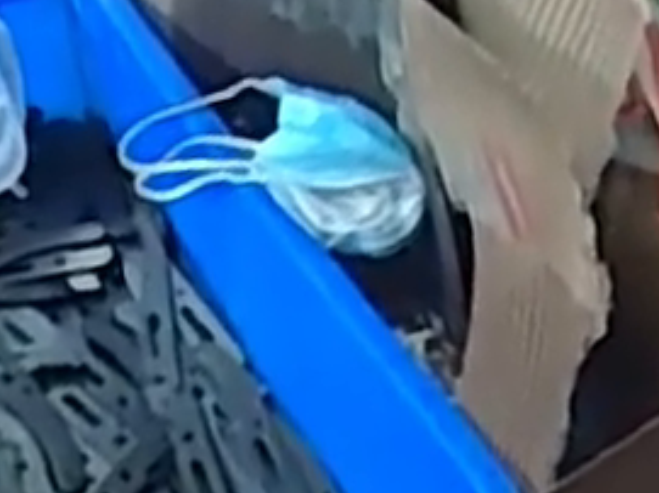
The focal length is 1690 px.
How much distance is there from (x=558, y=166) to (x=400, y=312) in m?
0.254

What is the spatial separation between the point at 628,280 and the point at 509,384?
59mm

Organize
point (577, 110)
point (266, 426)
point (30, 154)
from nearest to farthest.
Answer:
point (577, 110) → point (266, 426) → point (30, 154)

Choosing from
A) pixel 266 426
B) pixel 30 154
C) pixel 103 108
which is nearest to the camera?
pixel 266 426

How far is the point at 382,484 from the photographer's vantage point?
0.671m

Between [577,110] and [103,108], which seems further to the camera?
[103,108]

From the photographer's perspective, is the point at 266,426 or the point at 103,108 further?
the point at 103,108

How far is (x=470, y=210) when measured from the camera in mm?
584

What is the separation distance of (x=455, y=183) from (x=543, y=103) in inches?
3.64

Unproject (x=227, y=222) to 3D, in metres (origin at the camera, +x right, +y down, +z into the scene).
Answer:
(-0.043, -0.010, 0.704)

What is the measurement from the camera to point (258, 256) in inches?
27.42

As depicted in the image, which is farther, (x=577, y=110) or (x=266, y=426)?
(x=266, y=426)

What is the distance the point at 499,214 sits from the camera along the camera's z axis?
577 millimetres

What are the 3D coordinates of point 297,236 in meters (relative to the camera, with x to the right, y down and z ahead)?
(-0.013, -0.004, 0.684)

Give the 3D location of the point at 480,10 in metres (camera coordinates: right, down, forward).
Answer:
(0.049, -0.077, 0.551)

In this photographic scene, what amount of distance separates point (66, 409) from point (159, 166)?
0.382ft

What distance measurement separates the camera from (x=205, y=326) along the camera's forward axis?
2.540ft

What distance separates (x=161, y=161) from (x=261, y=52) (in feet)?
0.248

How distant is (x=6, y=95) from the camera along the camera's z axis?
811mm

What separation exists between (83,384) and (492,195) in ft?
0.842

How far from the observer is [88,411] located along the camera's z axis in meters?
0.743

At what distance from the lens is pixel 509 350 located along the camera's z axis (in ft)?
1.993

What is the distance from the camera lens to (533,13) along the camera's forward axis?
529mm
